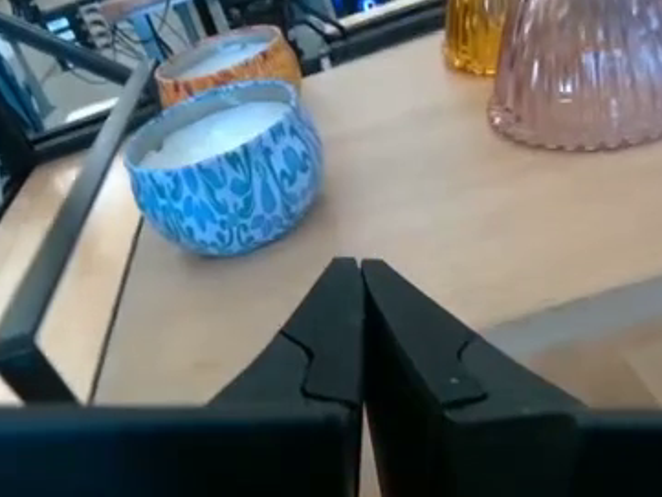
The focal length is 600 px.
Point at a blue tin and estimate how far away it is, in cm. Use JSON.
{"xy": [222, 204], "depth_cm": 16.7}
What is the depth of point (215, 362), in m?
0.150
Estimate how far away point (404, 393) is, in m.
0.074
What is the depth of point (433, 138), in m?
0.213
